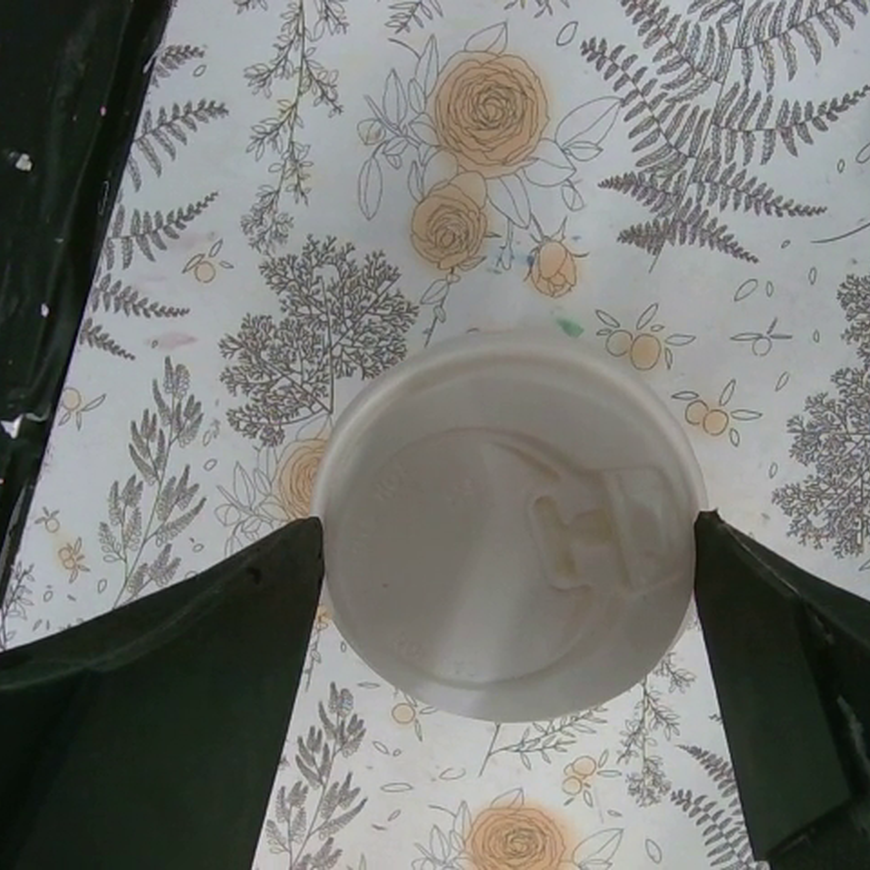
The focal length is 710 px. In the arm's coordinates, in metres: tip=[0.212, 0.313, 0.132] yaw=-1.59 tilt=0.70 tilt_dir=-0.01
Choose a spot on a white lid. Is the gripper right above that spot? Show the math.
White lid: at (510, 497)
Spot straight below the gripper: (507, 534)
Gap right in the picture ~ 0.001 m
Gap up in the picture ~ 0.008 m
Picture right, in the arm's axes = (cos(yaw), sin(yaw)) = (cos(-1.59), sin(-1.59)) = (-0.019, -1.000)
Picture up, in the arm's axes = (-sin(yaw), cos(yaw)) = (1.000, -0.019)
Move = gap right * picture right + gap up * picture up = 0.001 * (-0.019, -1.000) + 0.008 * (1.000, -0.019) = (0.008, -0.001) m
Target = tip + move = (0.212, 0.313) + (0.008, -0.001) = (0.220, 0.312) m
Distance to move = sqrt(0.008**2 + (-0.001)**2) = 0.008 m
Lined up (within 0.02 m)? 0.008 < 0.02, so yes
